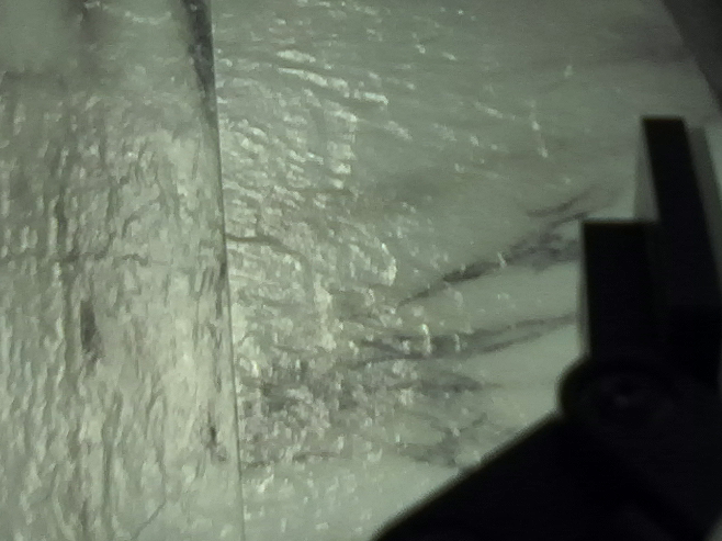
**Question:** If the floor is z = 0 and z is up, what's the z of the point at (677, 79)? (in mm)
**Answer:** roughly 0 millimetres

